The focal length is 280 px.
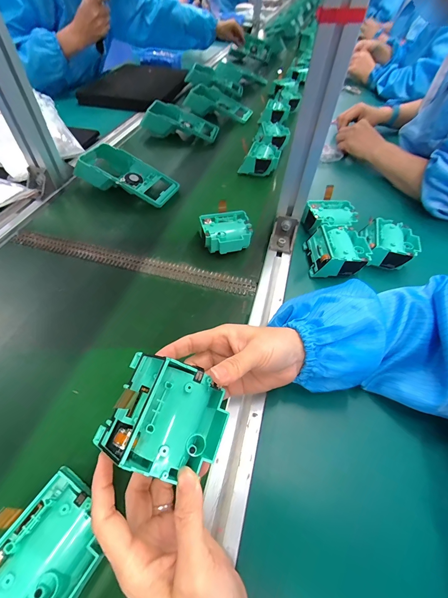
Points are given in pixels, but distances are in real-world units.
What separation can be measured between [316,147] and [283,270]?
0.166 metres

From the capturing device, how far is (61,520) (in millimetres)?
198

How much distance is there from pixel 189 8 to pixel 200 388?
1532mm

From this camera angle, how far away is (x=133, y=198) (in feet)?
1.720

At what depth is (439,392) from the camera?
10.20 inches

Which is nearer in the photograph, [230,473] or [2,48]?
[230,473]

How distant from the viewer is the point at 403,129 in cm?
55.9

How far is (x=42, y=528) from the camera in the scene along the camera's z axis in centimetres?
19.7

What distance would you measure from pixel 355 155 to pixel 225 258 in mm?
451

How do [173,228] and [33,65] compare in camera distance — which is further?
[33,65]

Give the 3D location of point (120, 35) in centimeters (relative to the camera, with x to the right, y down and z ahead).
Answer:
(-41.2, -105.0, 109.8)

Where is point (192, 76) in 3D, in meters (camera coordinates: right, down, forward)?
(-0.098, -0.701, 0.870)

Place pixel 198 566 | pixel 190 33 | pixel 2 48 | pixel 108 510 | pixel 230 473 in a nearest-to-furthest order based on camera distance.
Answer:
pixel 198 566 → pixel 108 510 → pixel 230 473 → pixel 2 48 → pixel 190 33

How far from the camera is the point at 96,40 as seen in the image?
0.789 metres

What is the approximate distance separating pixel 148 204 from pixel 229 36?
116.1 centimetres

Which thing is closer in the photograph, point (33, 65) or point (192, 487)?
point (192, 487)

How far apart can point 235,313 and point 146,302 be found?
12.0cm

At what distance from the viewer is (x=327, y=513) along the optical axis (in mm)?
411

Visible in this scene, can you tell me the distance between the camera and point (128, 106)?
2.529 feet

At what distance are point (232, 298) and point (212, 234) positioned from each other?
0.103 metres

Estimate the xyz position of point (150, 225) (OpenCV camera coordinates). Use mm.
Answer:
(-129, -128, 482)

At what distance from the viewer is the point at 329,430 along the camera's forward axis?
0.441 m

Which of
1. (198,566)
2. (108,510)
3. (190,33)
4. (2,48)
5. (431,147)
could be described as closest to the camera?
(198,566)
